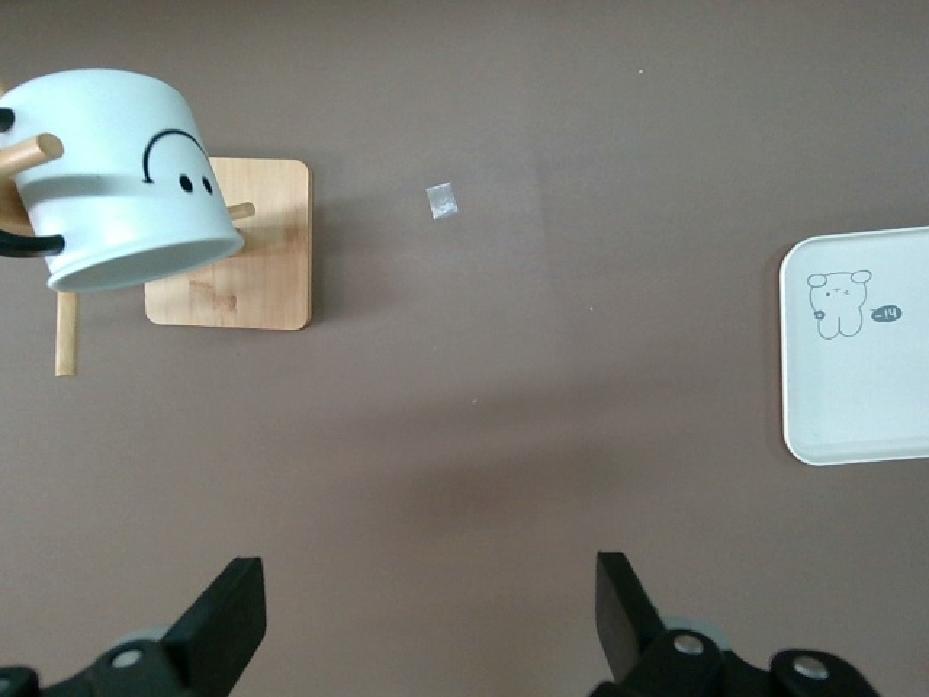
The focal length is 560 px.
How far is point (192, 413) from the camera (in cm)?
56.4
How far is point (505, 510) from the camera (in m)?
0.564
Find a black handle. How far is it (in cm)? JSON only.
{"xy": [15, 246], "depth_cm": 22.9}
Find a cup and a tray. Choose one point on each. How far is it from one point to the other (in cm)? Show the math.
Cup: pixel (127, 209), depth ≈ 24.5 cm
Tray: pixel (852, 289), depth ≈ 52.5 cm
Difference in the image plane ≈ 51.2 cm
Depth difference = 52.5 - 24.5 = 28.0 cm
Straight-line distance = sqrt(difference in the image plane^2 + depth difference^2) = sqrt(51.2^2 + 28.0^2) = 58.4 cm
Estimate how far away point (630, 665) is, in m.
0.116
